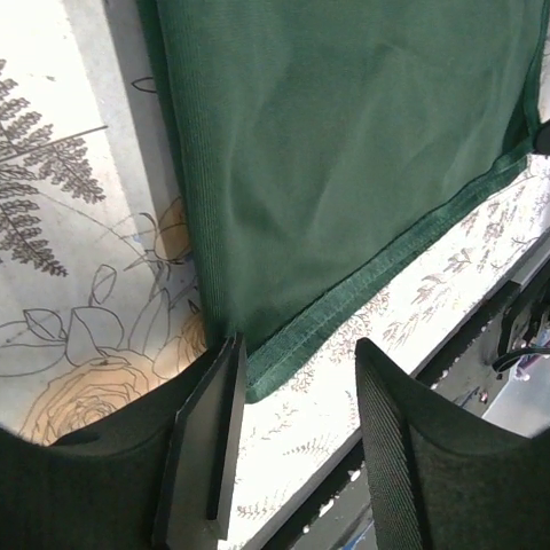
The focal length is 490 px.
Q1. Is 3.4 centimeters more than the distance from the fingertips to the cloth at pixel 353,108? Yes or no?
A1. No

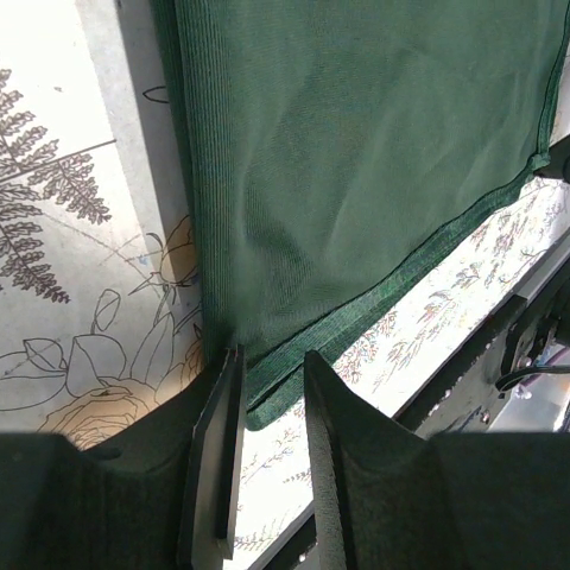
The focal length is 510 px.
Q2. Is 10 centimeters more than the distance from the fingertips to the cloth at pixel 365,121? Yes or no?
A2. Yes

